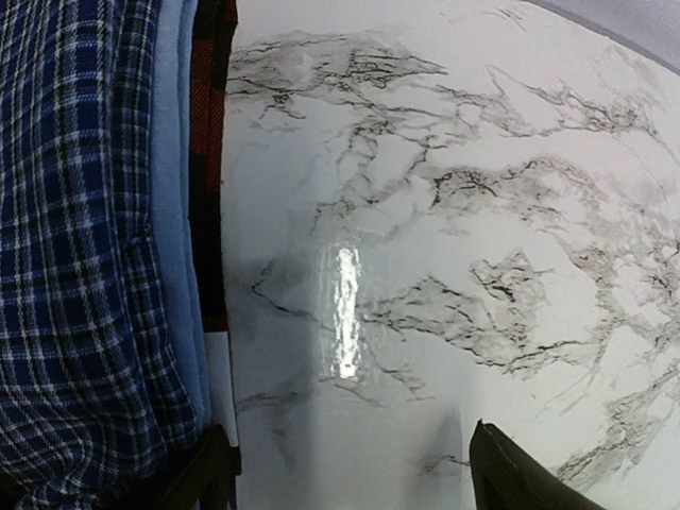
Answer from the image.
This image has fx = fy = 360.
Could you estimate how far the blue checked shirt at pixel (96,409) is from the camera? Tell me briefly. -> Estimated at 5.4 cm.
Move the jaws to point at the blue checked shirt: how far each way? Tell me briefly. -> Just 4.9 cm to the left and 3.9 cm up.
